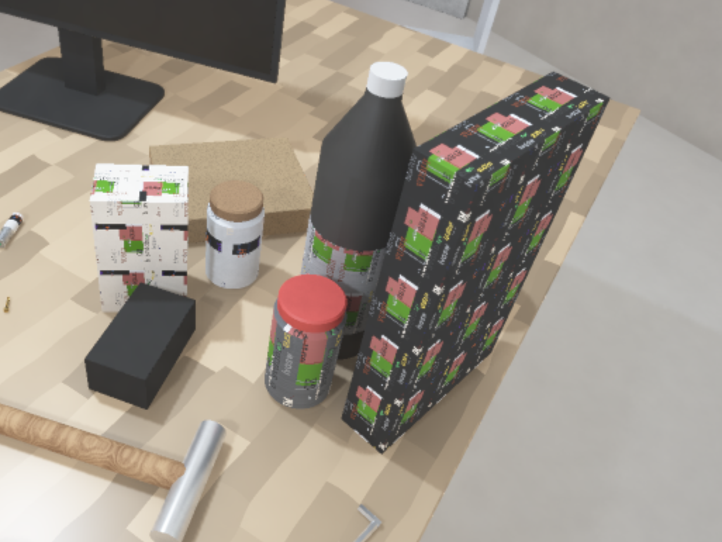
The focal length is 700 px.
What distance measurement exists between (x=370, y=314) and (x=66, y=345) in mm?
327

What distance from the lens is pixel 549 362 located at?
2.019 m

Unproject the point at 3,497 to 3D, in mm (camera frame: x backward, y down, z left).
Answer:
(-562, 191, 300)

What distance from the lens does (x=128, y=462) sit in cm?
58.2

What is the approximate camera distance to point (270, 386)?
0.673 metres

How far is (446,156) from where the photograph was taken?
0.469 m

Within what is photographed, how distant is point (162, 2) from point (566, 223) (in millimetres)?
617

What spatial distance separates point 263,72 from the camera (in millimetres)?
907

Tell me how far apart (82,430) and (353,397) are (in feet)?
0.811

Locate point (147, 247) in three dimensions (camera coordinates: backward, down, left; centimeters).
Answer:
(-67.3, -2.4, 21.2)

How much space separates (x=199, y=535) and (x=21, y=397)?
0.219 metres

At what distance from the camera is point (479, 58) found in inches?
52.19

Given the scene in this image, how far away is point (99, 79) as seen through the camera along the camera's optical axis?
99.8cm

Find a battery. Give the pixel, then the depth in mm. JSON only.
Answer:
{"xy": [9, 230], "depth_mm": 769}

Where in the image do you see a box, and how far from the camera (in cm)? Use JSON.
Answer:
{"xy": [140, 230], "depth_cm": 65.6}

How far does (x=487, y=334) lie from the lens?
0.717 m
